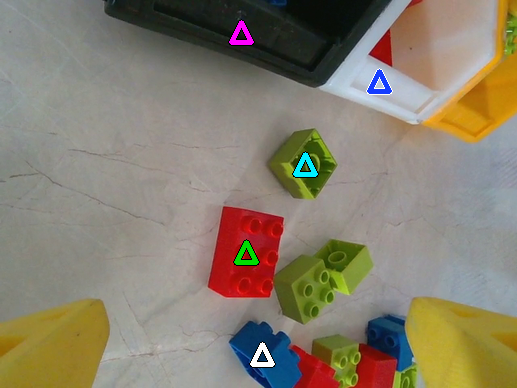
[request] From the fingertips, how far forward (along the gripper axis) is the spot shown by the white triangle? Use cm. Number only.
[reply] 5
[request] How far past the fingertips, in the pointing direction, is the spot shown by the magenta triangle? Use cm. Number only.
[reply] 10
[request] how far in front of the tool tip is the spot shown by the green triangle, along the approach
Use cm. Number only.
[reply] 7
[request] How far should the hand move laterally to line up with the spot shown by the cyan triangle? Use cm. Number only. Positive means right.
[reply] +3
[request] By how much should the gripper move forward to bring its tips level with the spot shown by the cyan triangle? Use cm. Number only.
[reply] 11
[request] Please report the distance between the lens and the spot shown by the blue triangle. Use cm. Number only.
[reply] 20
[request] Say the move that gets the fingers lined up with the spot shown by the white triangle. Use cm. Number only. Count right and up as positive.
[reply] [+0, -8]
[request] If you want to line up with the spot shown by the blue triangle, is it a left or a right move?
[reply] right
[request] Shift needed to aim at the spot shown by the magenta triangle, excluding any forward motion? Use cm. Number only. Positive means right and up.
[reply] [-1, +8]
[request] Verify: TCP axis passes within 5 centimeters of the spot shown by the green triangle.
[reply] yes
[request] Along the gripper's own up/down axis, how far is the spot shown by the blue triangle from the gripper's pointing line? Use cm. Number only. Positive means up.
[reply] +5
